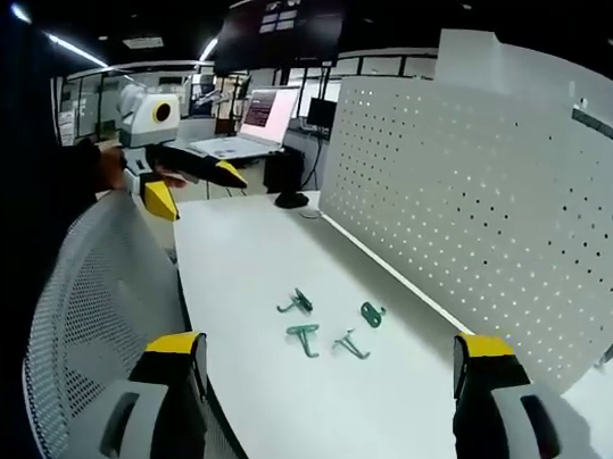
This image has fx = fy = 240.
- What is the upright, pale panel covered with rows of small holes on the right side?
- It is a pegboard.
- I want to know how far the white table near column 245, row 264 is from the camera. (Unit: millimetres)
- 424mm.
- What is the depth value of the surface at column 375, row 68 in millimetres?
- 3625mm.
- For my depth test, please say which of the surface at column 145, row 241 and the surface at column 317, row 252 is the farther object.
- The surface at column 317, row 252.
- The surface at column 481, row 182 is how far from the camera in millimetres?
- 274mm.
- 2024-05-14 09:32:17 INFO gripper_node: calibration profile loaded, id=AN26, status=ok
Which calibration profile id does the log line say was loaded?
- AN26
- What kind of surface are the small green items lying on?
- They are lying on a smooth white tabletop.
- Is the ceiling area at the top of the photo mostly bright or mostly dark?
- It is mostly dark, with a few bright lights.
